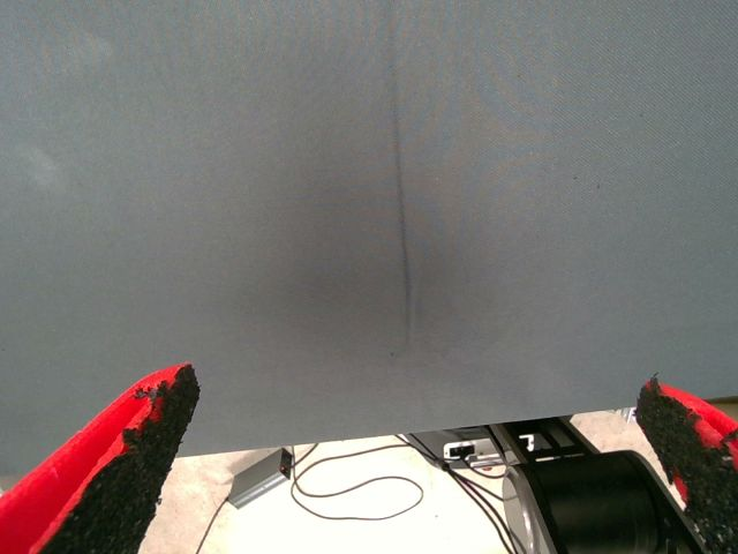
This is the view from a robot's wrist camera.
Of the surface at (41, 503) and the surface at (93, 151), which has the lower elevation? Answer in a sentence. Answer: It's the surface at (93, 151).
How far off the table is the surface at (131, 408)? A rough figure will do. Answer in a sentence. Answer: Its height is 16 cm.
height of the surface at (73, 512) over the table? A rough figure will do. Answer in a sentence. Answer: Its height is 18 cm.
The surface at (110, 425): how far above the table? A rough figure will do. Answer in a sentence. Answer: It's 17 cm up.
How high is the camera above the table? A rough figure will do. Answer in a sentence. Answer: The camera is at 23 cm.
